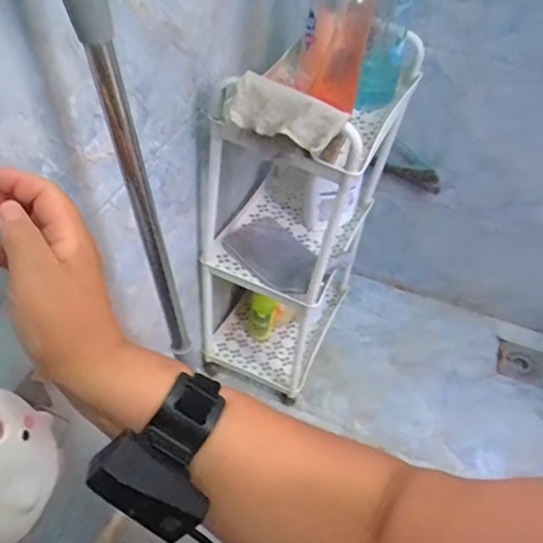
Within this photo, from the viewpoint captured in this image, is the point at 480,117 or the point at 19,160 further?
the point at 480,117

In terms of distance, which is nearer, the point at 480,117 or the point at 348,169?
the point at 348,169

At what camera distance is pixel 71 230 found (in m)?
0.332

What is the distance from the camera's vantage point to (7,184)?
0.339 metres

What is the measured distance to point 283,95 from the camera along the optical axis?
0.591 metres

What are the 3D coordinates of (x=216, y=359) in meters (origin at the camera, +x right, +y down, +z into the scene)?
(-0.110, 0.174, 1.027)

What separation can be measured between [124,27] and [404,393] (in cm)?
85.5

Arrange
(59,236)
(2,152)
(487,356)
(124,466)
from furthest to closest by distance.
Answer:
(487,356) > (2,152) > (59,236) > (124,466)

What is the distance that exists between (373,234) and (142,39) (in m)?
0.791

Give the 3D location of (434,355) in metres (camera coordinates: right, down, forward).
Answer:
(0.361, 0.187, 1.148)

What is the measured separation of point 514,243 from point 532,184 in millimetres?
145

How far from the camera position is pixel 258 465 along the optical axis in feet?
1.067

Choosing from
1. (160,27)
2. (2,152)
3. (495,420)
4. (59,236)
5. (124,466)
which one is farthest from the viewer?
(495,420)

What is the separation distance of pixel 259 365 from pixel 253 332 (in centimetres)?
8.8

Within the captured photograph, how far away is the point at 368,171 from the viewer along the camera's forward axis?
40.14 inches

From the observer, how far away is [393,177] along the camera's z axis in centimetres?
107.5

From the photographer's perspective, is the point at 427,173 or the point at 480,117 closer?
the point at 480,117

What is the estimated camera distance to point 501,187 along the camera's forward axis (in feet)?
3.256

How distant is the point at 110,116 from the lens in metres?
0.369

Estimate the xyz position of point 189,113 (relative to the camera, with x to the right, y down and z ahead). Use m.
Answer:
(-0.105, -0.203, 0.666)

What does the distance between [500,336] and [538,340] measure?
0.082 meters

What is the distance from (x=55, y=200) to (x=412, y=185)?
861mm

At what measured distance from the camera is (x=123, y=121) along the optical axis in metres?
0.375
